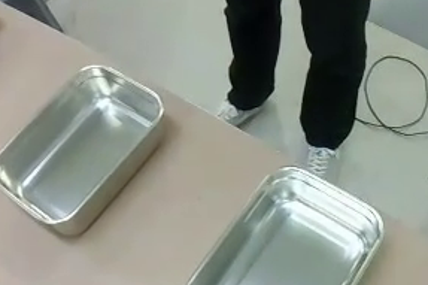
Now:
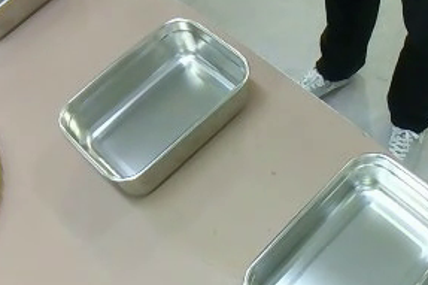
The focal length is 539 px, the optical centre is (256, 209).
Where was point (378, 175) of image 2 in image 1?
[294, 187]
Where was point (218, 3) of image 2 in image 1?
[126, 48]
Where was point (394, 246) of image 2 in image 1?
[318, 250]
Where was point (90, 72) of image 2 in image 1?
[14, 125]
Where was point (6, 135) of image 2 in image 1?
out of view
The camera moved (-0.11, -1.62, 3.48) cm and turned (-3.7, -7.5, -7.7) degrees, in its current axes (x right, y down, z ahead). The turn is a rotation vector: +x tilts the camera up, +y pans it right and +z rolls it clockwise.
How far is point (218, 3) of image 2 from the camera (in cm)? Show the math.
Same point in image 1: (126, 48)
Lens distortion: too large to triangulate
Depth: about 184.6 cm
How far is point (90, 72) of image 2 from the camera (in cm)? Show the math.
Same point in image 1: (14, 125)
Lens distortion: too large to triangulate
Depth: about 61.9 cm
